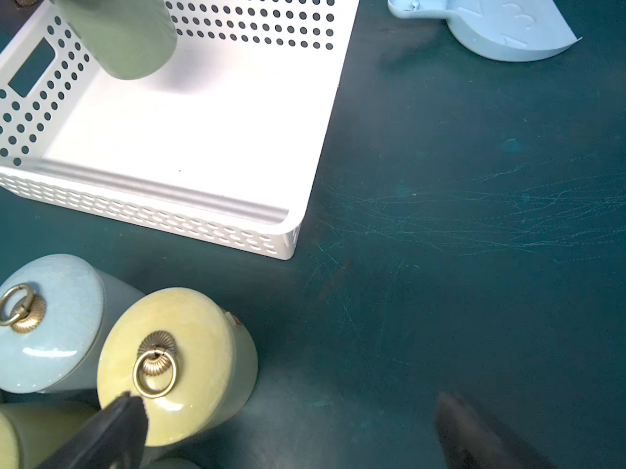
The camera is separated from the white basket located at column 183, row 151 by 35.5 cm.
The camera is separated from the yellow canister located at column 180, row 352 by 18.0 cm.
The lateral and vertical move bringing the gripper in line with the white basket located at column 183, row 151 is 11.7 cm to the left and 1.2 cm up.
In the photo, the yellow canister located at column 180, row 352 is found to the left of the gripper.
